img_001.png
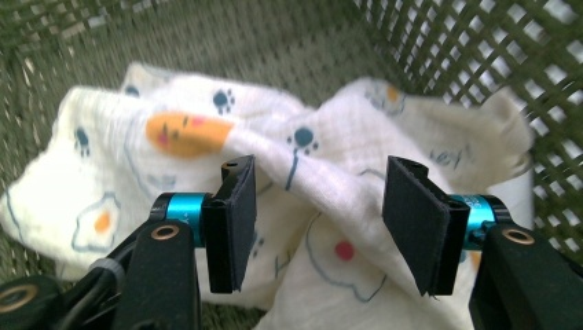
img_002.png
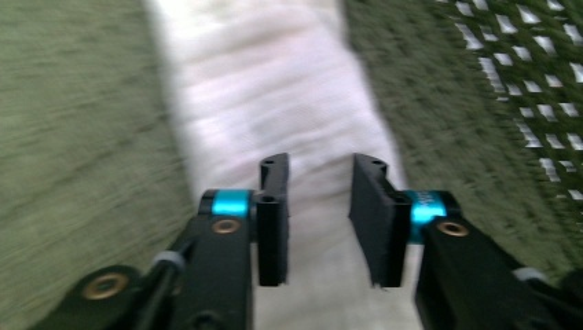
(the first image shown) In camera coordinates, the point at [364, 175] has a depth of 133 mm.
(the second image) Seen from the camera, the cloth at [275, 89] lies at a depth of 132 mm.
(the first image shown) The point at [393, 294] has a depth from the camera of 131 mm.
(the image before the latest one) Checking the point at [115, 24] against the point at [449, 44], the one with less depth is the point at [449, 44].
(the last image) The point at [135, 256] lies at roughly 133 mm from the camera.
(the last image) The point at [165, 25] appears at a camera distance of 132 mm.
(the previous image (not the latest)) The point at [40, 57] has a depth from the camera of 224 mm.
